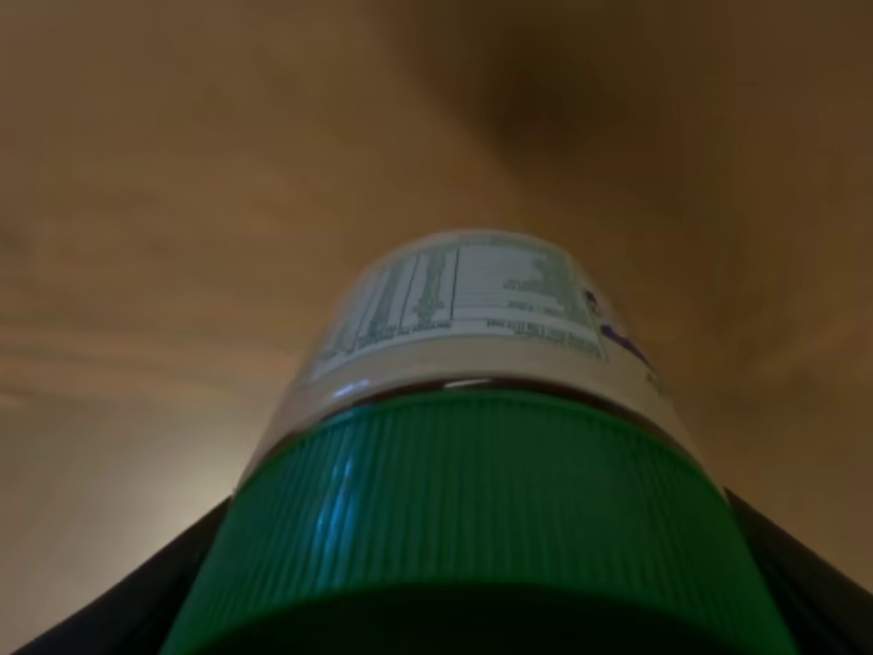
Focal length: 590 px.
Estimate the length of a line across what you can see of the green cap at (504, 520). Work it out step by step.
True size ~ 5.8 cm
Edges: (224, 521), (731, 520)
Size in the image = sqrt((731 - 224)**2 + (521 - 520)**2) = 507 px
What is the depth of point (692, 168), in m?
0.299
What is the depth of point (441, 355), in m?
0.072
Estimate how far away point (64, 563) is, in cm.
27.6
